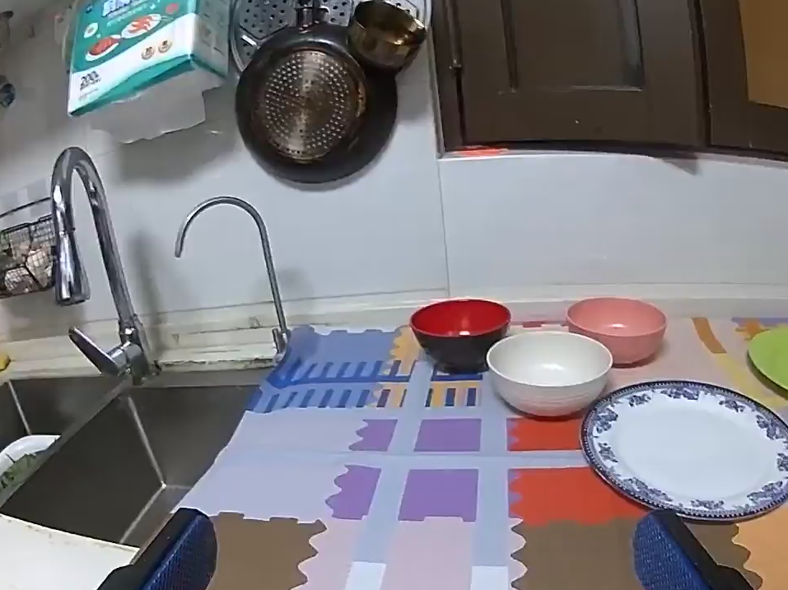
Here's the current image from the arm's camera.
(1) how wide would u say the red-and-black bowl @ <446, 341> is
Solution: Close to 9.5 centimetres.
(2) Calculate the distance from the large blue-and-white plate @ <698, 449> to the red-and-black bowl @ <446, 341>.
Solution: Just about 27.9 centimetres.
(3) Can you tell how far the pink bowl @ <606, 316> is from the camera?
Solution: 61.8 centimetres.
